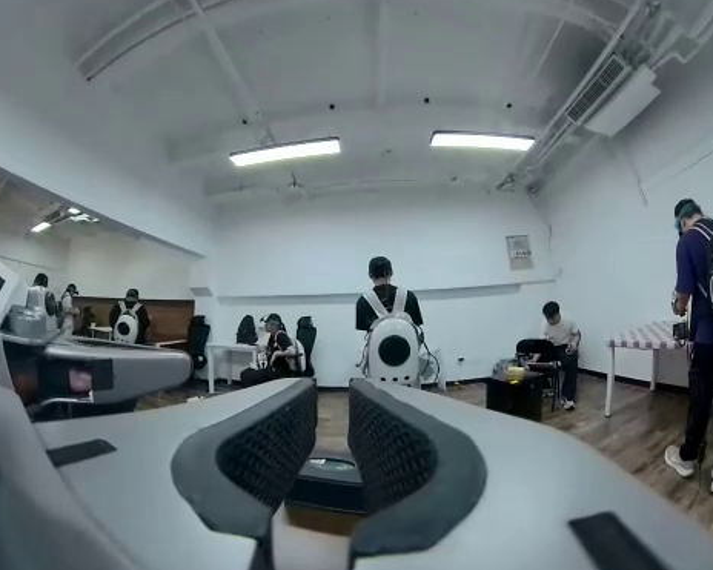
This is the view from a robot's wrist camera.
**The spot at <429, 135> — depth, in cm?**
298.3 centimeters from the camera.

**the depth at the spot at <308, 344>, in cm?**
About 331.6 centimeters.

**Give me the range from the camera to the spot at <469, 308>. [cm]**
About 374.8 centimeters.

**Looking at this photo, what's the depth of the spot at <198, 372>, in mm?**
3635 millimeters or so.

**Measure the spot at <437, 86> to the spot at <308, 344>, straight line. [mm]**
I get 3788 millimeters.

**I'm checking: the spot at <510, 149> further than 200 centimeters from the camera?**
Yes.

